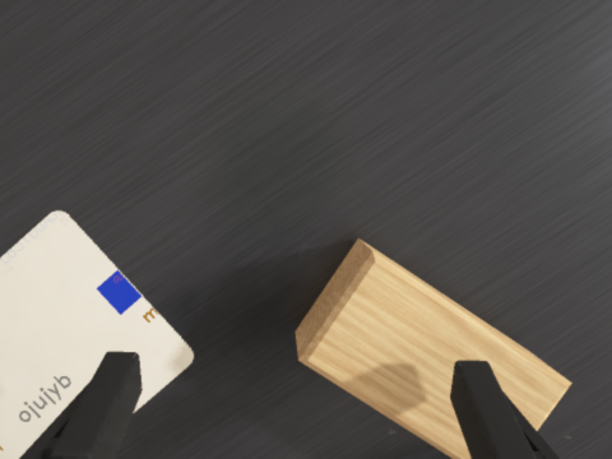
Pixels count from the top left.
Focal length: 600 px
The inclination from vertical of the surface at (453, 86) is 90°.
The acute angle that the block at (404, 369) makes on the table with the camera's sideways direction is 34°.
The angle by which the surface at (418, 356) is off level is 0°.
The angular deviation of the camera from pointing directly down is 7°.
